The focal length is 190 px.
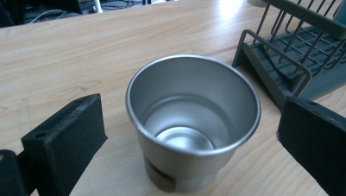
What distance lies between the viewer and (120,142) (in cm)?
18.0

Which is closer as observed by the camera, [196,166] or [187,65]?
[196,166]

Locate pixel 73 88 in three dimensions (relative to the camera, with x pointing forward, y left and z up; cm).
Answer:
(22.6, 12.0, 1.2)

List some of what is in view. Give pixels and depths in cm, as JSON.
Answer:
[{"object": "small shiny steel cup", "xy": [193, 123], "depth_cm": 18.1}]

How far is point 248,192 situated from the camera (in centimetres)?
15.5

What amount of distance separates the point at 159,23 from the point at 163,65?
238mm

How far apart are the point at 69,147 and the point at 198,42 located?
0.900 ft

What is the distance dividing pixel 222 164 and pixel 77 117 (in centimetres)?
8.1

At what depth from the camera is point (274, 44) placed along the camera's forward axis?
0.235 m

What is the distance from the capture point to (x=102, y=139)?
0.287 feet

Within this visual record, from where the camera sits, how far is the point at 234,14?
38.3 cm

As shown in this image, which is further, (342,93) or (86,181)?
(342,93)

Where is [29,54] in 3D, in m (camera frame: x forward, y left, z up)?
(0.267, 0.207, 0.062)

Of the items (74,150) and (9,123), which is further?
(9,123)

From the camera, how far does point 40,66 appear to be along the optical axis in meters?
0.252

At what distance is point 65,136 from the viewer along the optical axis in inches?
2.47

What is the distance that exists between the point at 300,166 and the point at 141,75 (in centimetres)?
16.5

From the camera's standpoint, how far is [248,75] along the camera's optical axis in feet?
0.833
